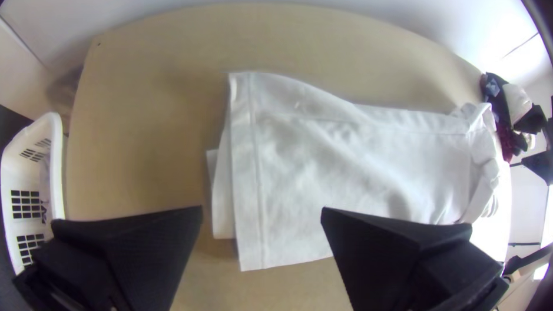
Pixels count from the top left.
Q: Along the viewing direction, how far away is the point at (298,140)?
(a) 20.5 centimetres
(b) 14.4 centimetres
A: a
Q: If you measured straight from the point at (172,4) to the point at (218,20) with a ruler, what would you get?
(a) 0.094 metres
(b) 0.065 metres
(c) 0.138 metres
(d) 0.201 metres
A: d
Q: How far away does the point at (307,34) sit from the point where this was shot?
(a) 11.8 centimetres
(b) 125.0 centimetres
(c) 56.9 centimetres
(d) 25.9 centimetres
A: d
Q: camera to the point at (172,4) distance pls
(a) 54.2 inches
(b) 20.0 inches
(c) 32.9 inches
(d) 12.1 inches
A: d
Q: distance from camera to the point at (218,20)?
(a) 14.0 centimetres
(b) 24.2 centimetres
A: b
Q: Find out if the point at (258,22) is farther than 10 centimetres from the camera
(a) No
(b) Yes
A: b
